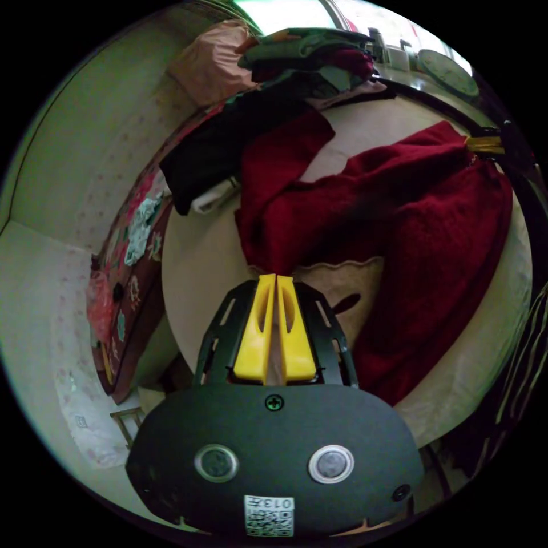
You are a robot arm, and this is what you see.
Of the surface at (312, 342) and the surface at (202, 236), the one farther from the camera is the surface at (202, 236).
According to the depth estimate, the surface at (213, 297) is 0.278 m from the camera.
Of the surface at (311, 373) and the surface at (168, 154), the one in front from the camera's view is the surface at (311, 373).
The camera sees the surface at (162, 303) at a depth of 0.623 m.
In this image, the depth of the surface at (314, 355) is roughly 0.069 m.
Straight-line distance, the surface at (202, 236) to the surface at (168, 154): 0.270 m.
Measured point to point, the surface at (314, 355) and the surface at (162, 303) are 0.778 m apart.
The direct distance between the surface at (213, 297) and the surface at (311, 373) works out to 0.253 m.
